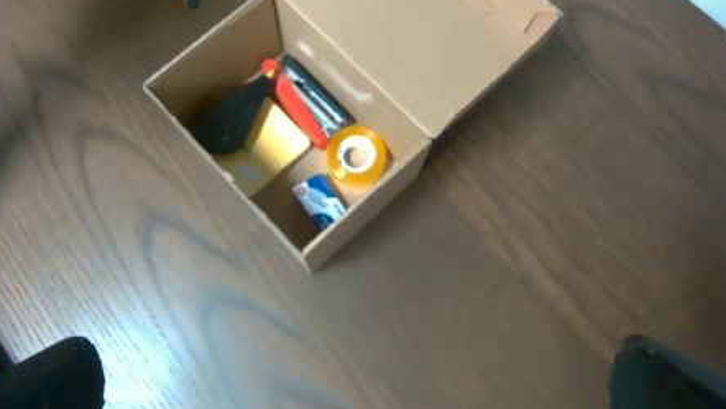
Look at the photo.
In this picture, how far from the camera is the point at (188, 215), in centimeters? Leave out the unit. 49.1
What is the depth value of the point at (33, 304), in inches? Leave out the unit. 18.4
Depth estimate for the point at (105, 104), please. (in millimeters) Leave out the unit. 516
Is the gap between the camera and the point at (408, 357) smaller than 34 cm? no
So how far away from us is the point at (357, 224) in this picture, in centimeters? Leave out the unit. 45.6
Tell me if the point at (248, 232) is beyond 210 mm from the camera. yes
